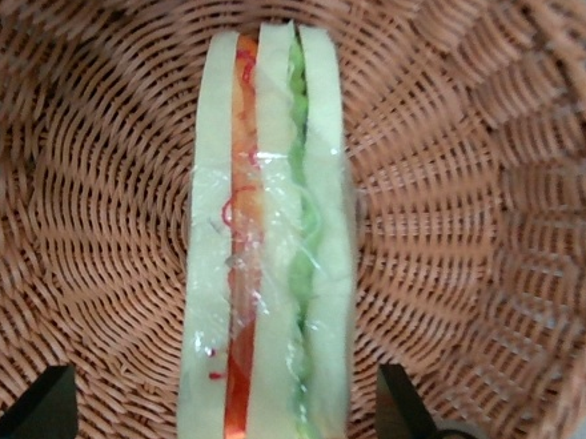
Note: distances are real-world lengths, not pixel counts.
Query: Find the distance between pixel (528, 157) and pixel (365, 177).
Result: 66 mm.
Query: At what distance from the camera does pixel (318, 362) appear?
Result: 142 mm.
Query: Report the depth value at the basket floor located at (33, 176).
Result: 240 mm.
Query: Point to a sandwich.
Result: (267, 245)
